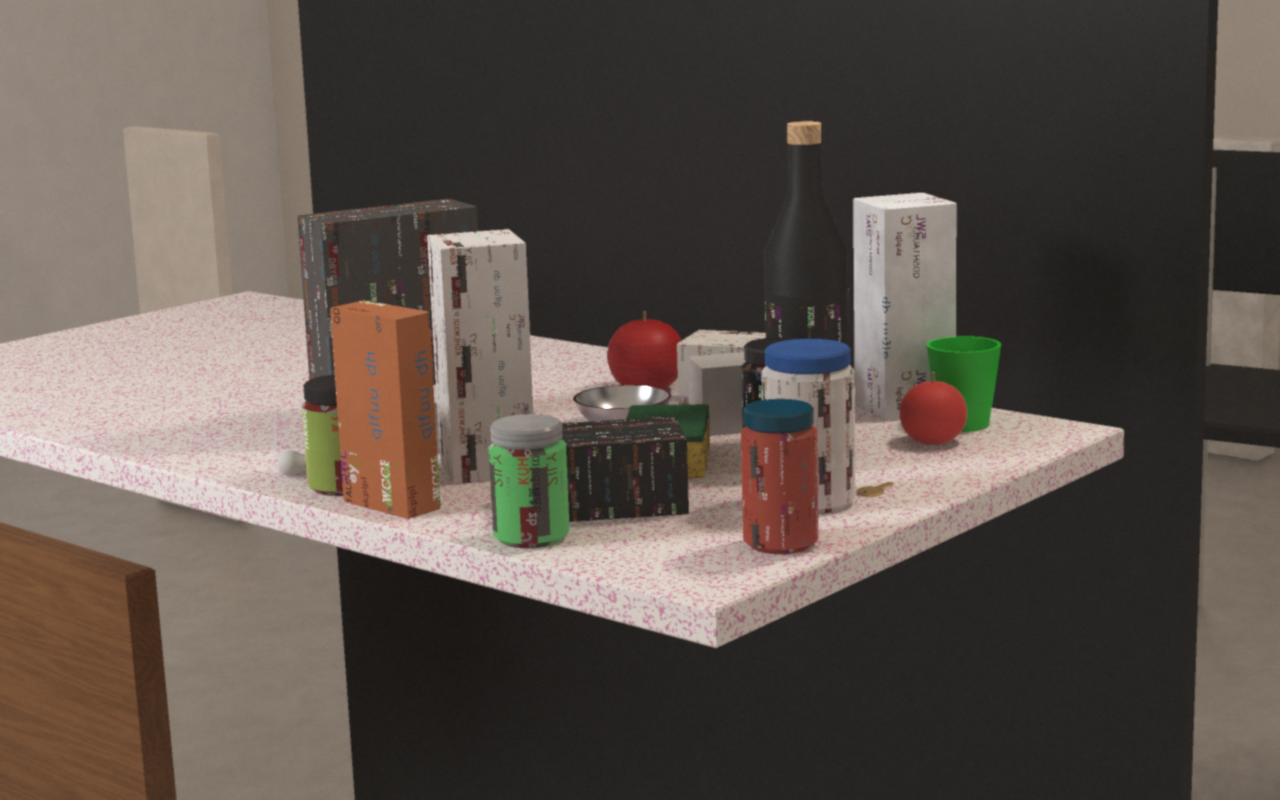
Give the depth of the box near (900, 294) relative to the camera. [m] 2.00
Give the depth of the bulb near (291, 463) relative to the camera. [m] 1.90
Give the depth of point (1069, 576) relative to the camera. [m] 2.20
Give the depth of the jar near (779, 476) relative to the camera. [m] 1.62
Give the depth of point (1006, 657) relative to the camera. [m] 2.28
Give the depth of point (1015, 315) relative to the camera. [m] 2.18
